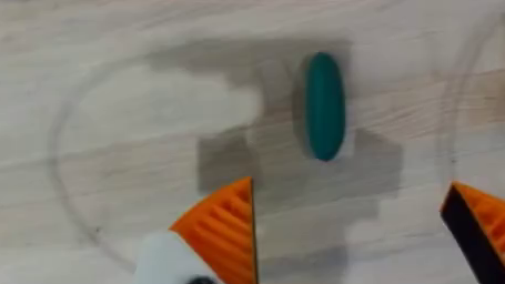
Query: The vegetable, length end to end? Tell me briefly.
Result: It's 3.5 inches long.
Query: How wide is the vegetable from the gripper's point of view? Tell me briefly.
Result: 1.3 inches wide.
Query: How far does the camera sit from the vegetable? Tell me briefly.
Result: Roughly 13.5 inches from the viewpoint.
